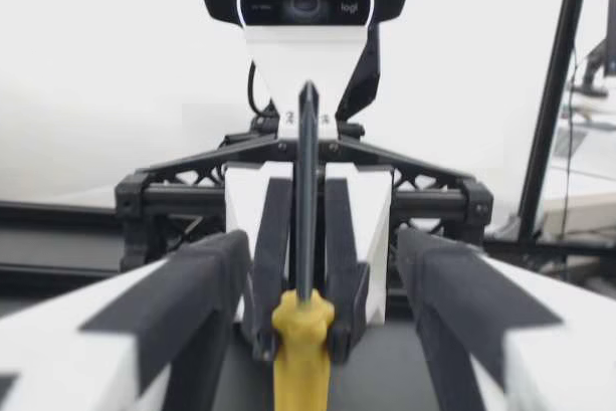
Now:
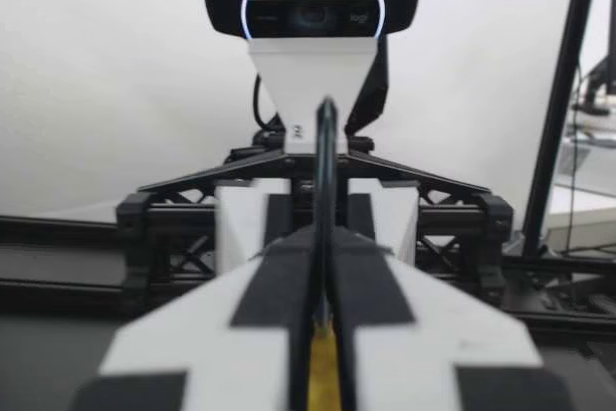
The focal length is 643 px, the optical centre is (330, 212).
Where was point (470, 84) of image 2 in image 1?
[467, 69]
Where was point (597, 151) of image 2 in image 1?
[594, 134]
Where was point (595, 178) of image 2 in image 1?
[592, 161]
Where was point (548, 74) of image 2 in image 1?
[544, 58]
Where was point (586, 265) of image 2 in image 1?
[581, 248]
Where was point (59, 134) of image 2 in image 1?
[59, 120]
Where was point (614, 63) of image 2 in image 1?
[612, 45]
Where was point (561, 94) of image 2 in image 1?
[557, 79]
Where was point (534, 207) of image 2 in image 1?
[530, 190]
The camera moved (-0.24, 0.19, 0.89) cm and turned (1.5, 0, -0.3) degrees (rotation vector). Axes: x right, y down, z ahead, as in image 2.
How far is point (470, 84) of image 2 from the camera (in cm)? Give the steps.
Same point in image 1: (467, 69)
Lens distortion: small
Without the rotation = (467, 69) rotated by (-1.5, 0, 0.3) degrees = (467, 87)
Disparity in x = 467 - 470 = -3 px, too small to triangulate
Depth ~ 78.5 cm
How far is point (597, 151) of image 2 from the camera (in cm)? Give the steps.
Same point in image 1: (594, 134)
Lens distortion: small
Without the rotation = (594, 134) rotated by (-1.5, 0, 0.3) degrees = (594, 152)
Disparity in x = 594 - 597 = -3 px, too small to triangulate
Depth ~ 135.4 cm
